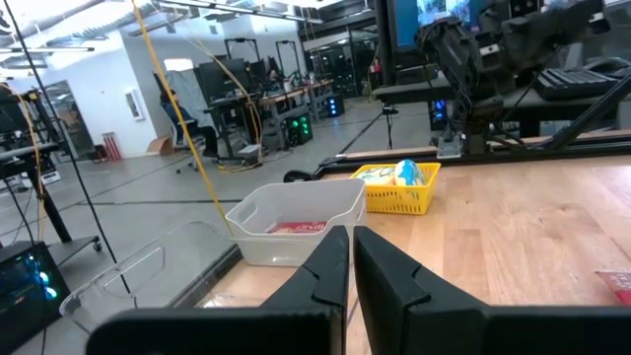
Prompt: Please tell me the depth of the white bin at (297, 222) as seen from the camera.
Response: ~56cm.

Prompt: what is distance of the spot at pixel (223, 34) to the camera
Response: ~528cm.

Prompt: How far is the spot at pixel (46, 221) from me, looking through this camera?
Response: ~300cm.

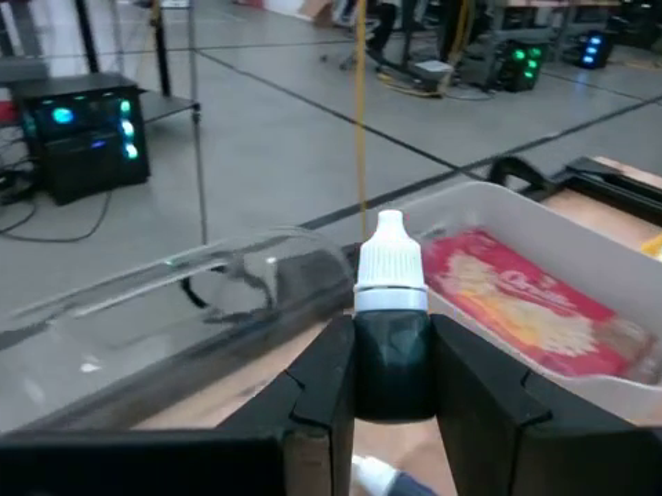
Prompt: Please tell me the depth of the white cap at (390, 265) as seen from the camera.
Response: ~10cm.

Prompt: what is distance of the spot at pixel (352, 189) to the camera
Response: ~230cm.

Prompt: How far is the spot at pixel (472, 323) from me, looking through this camera?
Response: ~26cm.

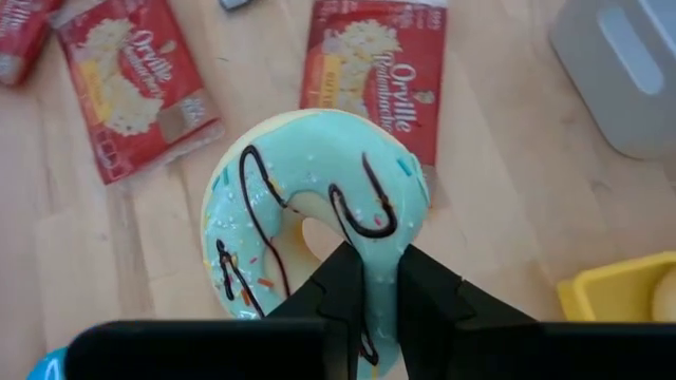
Prompt: Please tell me the depth of the spot at pixel (432, 113) as seen from the camera.
Response: ~25cm.

Prompt: what is distance of the teal-iced donut at (312, 201) to the camera
Response: ~10cm.

Prompt: How far is the spot at pixel (325, 295) from me, looking through this camera?
Response: ~7cm.

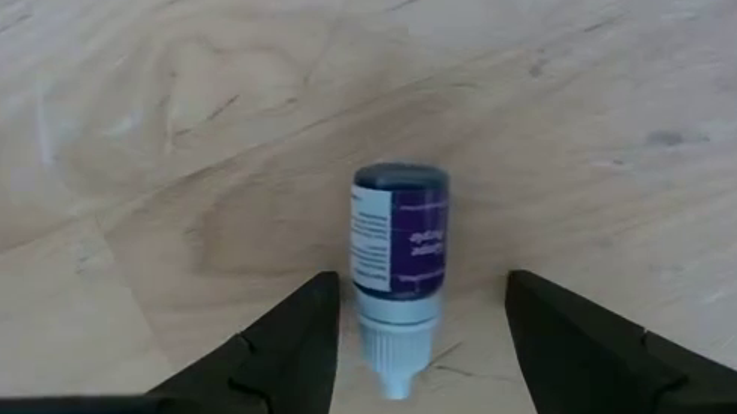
Prompt: Please tell me the depth of the spot at pixel (317, 176) as seen from the camera.
Response: ~11cm.

Prompt: what is distance of the small dark bottle at (397, 265) to the camera
Response: ~10cm.

Prompt: How far is the spot at pixel (243, 261) from me, looking through this camera?
Response: ~12cm.

